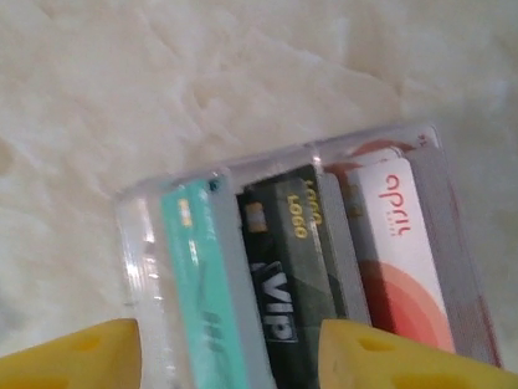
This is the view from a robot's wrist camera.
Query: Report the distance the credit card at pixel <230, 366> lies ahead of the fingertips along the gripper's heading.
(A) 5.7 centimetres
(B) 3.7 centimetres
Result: A
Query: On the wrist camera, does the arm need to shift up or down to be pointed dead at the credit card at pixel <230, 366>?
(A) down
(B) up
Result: A
